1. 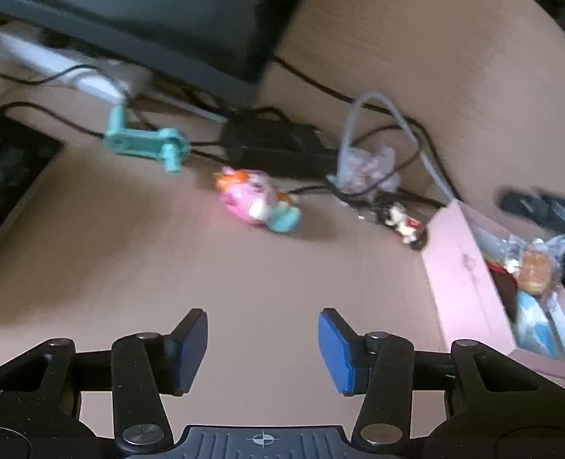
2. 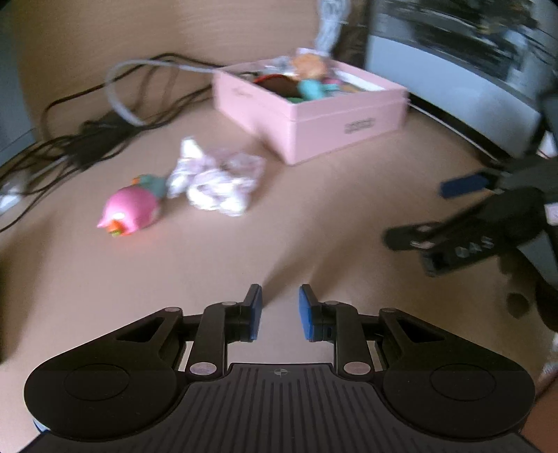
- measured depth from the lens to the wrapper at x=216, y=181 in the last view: 20.6 cm
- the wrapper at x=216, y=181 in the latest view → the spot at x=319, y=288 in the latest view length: 11.6 cm
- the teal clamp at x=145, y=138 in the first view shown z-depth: 31.1 cm
